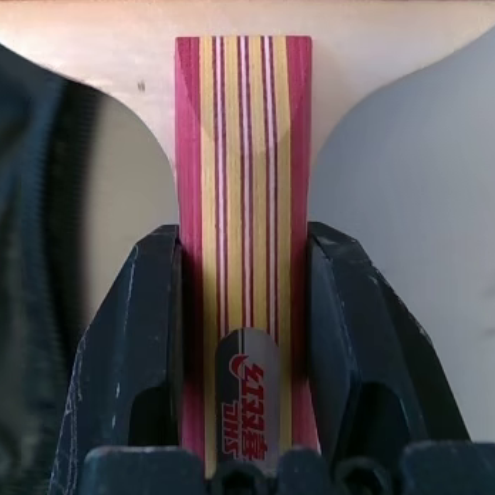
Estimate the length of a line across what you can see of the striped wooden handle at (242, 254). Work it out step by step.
Physical size ≈ 2.2 cm
Opposite edges: (185, 255), (303, 254)
Apparent size = √((303 − 185)² + (255 − 254)²) = 118 px
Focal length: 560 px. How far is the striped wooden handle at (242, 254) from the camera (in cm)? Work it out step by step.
Depth = focal length × physical size ÷ apparent size = 560 × 2.2 ÷ 118 = 10.4 cm
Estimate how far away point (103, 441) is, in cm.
6.8
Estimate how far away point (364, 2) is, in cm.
10.5
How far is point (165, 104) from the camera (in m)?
0.108
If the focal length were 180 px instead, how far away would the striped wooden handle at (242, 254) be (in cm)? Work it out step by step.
Depth = focal length × physical size ÷ apparent size = 180 × 2.2 ÷ 118 = 3.4 cm
